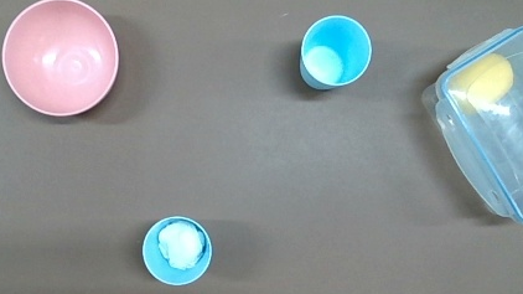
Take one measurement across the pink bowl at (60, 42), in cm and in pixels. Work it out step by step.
Physical size ≈ 13.1 cm
Opposite edges: (3, 57), (118, 57)
Apparent size = 118 - 3 = 115 px
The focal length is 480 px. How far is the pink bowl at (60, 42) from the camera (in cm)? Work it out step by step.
Depth = focal length × physical size / apparent size = 480 × 13.1 / 115 = 54.7 cm
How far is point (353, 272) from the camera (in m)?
0.613
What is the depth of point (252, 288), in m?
0.613
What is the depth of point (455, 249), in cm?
61.1
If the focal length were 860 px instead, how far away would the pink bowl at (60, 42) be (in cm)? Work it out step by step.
Depth = focal length × physical size / apparent size = 860 × 13.1 / 115 = 98.0 cm
